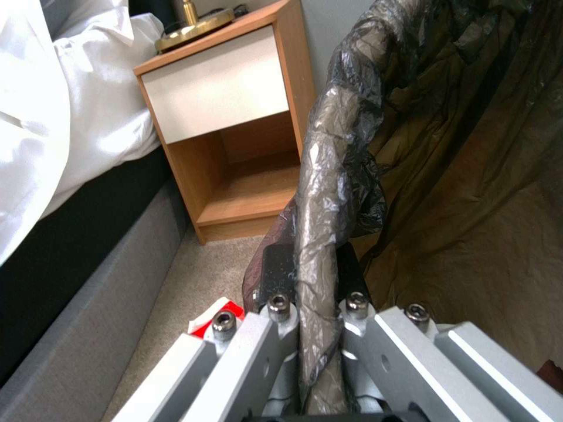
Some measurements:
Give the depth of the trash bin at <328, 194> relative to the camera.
roughly 109 mm

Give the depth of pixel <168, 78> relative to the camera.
roughly 672 mm

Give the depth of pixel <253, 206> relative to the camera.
roughly 817 mm

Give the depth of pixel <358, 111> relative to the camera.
roughly 120 mm

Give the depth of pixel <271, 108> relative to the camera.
roughly 661 mm

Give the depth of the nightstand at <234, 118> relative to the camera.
roughly 690 mm

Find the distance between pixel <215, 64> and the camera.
roughly 636 mm

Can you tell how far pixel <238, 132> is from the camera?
roughly 991 mm

